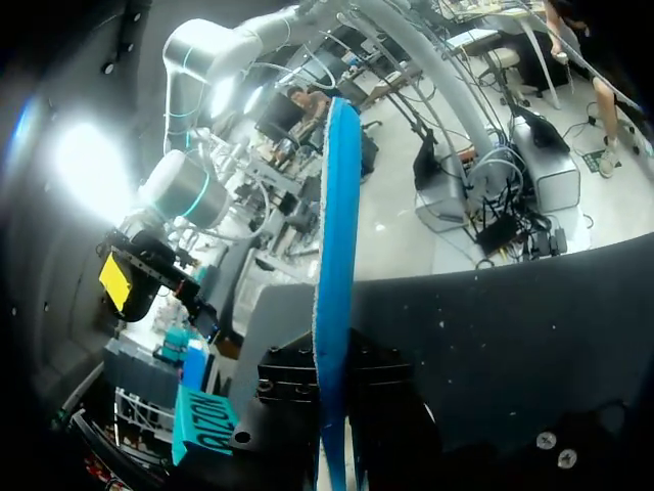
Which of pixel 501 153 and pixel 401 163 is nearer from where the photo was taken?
pixel 501 153

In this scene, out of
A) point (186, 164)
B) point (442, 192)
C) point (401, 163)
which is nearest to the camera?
point (186, 164)

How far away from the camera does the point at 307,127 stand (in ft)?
6.301

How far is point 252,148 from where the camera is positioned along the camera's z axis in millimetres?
1714

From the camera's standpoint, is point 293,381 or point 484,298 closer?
point 293,381

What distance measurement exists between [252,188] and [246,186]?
0.393 feet

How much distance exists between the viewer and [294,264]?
2.345m

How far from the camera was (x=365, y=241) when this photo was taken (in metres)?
1.604

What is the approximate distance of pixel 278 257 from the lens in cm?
285.3

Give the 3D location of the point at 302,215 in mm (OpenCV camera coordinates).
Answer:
(-323, -391, 2248)

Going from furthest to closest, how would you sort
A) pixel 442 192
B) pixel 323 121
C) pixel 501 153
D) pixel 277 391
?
pixel 323 121, pixel 442 192, pixel 501 153, pixel 277 391

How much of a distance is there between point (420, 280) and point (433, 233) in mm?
1016

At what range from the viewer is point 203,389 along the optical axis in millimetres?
931

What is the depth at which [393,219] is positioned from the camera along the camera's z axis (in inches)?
57.91

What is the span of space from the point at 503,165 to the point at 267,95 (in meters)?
6.358

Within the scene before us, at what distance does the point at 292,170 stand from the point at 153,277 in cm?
445.9

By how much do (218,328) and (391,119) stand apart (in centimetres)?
290.7

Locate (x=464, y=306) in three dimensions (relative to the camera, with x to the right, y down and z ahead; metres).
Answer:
(0.129, 0.053, 0.181)

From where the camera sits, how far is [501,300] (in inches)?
5.99

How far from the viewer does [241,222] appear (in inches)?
165.29

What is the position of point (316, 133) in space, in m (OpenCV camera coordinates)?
(-0.173, -1.187, 1.925)

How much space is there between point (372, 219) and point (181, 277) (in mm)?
1560

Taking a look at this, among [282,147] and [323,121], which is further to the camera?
[282,147]
